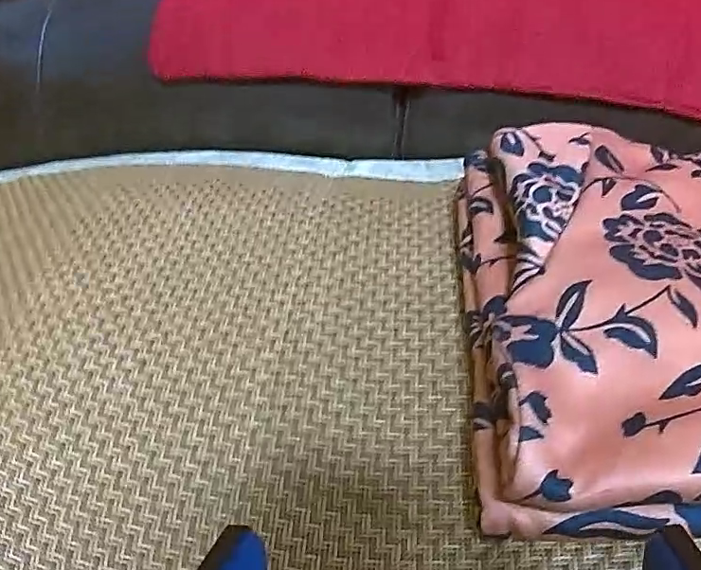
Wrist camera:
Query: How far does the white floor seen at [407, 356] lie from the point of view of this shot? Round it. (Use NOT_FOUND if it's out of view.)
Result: NOT_FOUND
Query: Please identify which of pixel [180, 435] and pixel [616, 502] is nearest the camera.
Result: pixel [616, 502]
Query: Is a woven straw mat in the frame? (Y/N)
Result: Y
